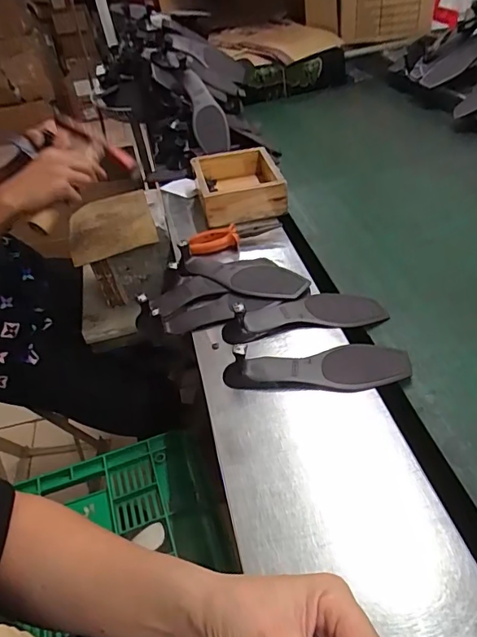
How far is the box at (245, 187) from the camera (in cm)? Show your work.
Edge pixels: (198, 194), (285, 180)
Actual size ≈ 17.0 cm
Apparent size = √((285 − 198)² + (194 − 180)²) = 88 px
Focal length ≈ 470 px
Distance = focal length × actual size / apparent size = 470 × 17.0 / 88 = 90.8 cm
